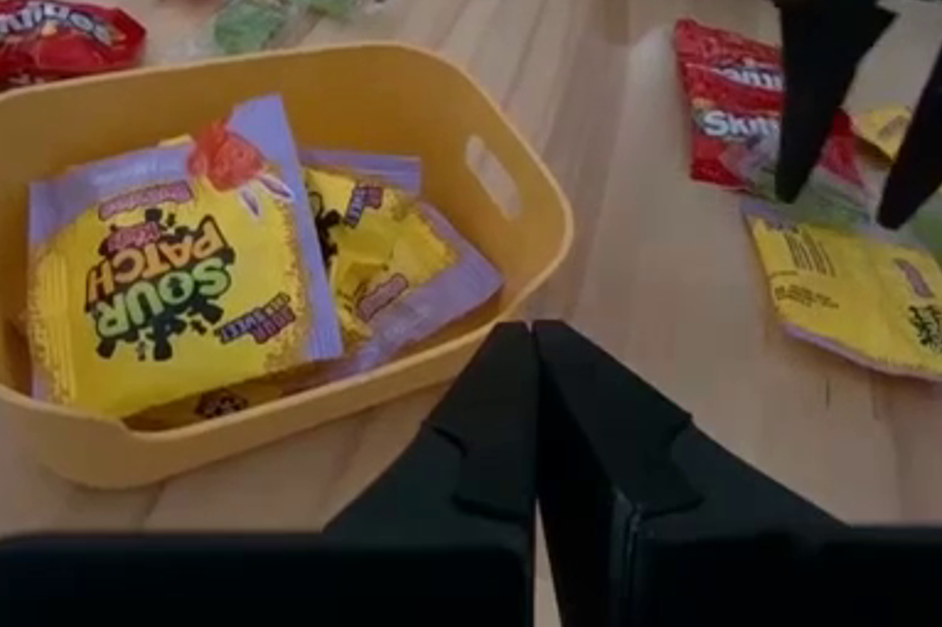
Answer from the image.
Is the breadth of the yellow candy packet near (x=180, y=308) smaller than 30 mm?
no
Roughly how far is the yellow candy packet near (x=180, y=308) from the yellow tray near (x=377, y=99) in the actual scene? No need to be exact.
102 mm
i need the depth for the yellow candy packet near (x=180, y=308)
No need to be exact.
193 mm
What is the depth value of the yellow tray? No need to be exact.
263 mm
